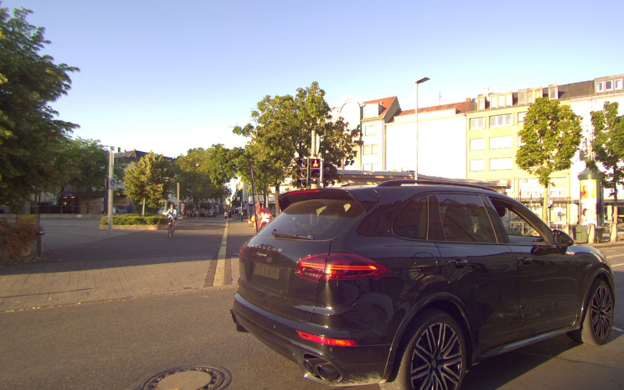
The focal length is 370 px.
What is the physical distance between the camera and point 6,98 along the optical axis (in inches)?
357

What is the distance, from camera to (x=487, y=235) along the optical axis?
427 cm

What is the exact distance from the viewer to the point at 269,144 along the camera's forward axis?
58.9ft

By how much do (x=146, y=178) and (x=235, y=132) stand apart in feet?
29.4

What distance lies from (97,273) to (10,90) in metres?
4.93

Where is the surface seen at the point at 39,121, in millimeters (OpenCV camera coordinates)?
(-7693, -1979, 10153)

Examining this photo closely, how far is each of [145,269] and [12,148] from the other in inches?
183

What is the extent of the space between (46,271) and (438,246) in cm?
983

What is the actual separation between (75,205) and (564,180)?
8202cm

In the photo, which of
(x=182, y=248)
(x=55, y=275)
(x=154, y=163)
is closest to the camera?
(x=55, y=275)

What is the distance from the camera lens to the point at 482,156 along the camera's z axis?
57115 mm

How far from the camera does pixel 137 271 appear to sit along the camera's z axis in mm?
9273

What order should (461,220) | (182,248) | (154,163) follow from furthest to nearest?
(154,163) > (182,248) > (461,220)

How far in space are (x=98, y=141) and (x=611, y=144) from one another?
210 feet

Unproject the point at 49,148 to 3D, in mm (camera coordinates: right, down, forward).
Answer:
(-8108, -1381, 11110)

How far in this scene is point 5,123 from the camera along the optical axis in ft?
28.2

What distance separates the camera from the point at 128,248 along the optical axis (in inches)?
564

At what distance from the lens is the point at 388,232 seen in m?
2.80

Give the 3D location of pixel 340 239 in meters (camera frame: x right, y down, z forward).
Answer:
(0.20, 0.29, 2.48)

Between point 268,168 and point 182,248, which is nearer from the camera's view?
point 182,248

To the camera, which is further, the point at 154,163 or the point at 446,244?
the point at 154,163

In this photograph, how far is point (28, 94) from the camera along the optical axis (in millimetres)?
8921

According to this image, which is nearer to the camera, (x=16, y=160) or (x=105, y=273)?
(x=105, y=273)
